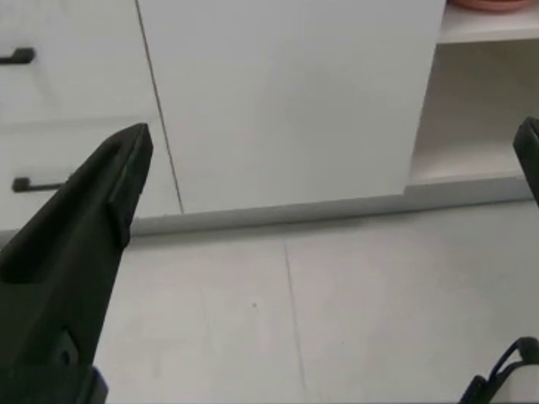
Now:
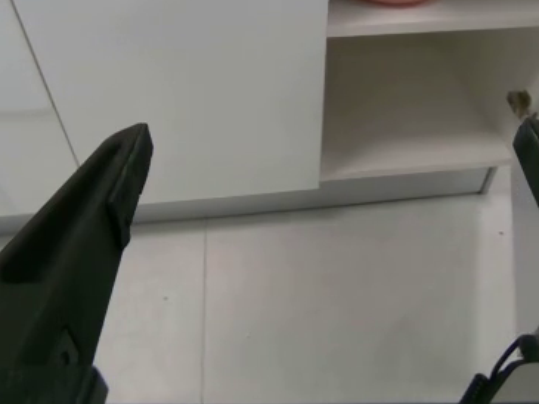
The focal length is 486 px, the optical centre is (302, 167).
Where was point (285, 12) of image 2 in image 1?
[401, 19]
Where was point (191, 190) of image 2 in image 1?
[281, 196]
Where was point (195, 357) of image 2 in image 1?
[294, 364]
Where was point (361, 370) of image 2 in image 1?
[461, 376]
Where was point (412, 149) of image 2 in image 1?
[491, 155]
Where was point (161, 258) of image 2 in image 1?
[246, 264]
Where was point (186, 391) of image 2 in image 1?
[290, 398]
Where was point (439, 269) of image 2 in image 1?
[523, 274]
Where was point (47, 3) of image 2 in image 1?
[174, 9]
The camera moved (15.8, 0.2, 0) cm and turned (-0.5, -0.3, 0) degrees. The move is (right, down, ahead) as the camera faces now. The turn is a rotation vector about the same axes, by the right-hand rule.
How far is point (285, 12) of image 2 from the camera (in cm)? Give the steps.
Match in image 1: (401, 19)
Lens distortion: small
Without the rotation = (401, 19) rotated by (0.5, 0.3, 0) degrees = (404, 14)
Shift in x = 404 - 285 = 119 px
Pixels from centre = 404 - 302 = 102 px
Depth = (focal length * move right - pixels from centre * move ahead) / shift = (486 * 15.8 - 102 * 0) / 119 = (7678.8 - 0) / 119 = 7678.8 / 119 = 64.5 cm
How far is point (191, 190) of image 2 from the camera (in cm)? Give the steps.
Match in image 1: (281, 196)
Lens distortion: small
Without the rotation = (281, 196) rotated by (0.5, 0.3, 0) degrees = (284, 192)
Shift in x = 284 - 191 = 93 px
Pixels from centre = 284 - 302 = -18 px
Depth = (focal length * move right - pixels from centre * move ahead) / shift = (486 * 15.8 - (-18) * 0) / 93 = (7678.8 - 0) / 93 = 7678.8 / 93 = 82.6 cm
